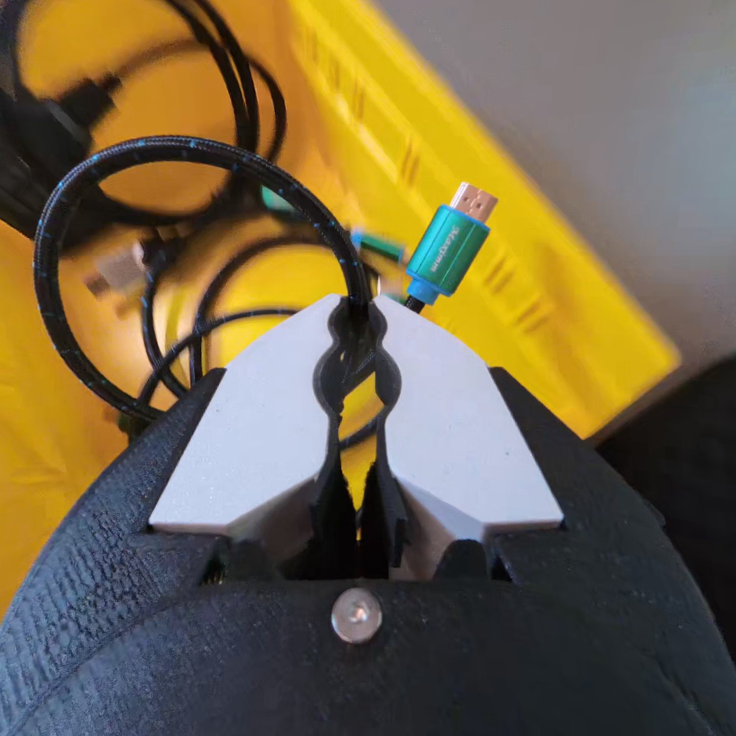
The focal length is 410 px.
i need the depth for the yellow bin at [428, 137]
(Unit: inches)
6.9
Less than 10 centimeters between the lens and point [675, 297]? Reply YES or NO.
NO
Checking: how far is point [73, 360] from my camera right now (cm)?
13.8
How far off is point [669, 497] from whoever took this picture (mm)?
213
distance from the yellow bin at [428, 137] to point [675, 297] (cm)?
19.9
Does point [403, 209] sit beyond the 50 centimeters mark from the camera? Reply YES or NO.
NO
